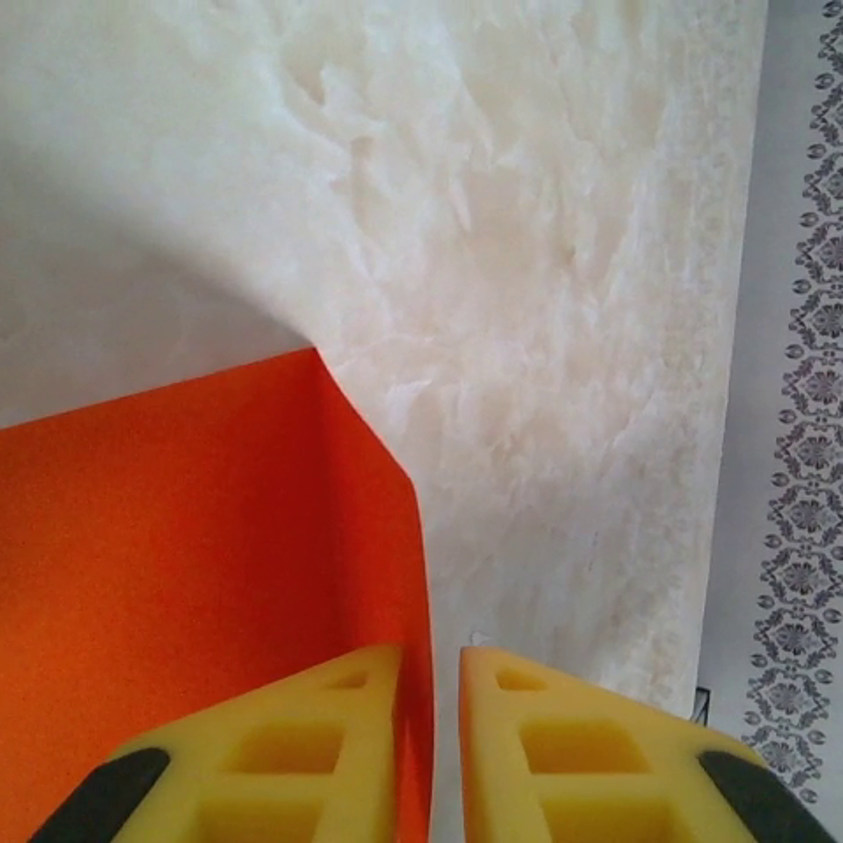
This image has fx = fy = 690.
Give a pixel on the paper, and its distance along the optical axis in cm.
<141, 562>, 13 cm
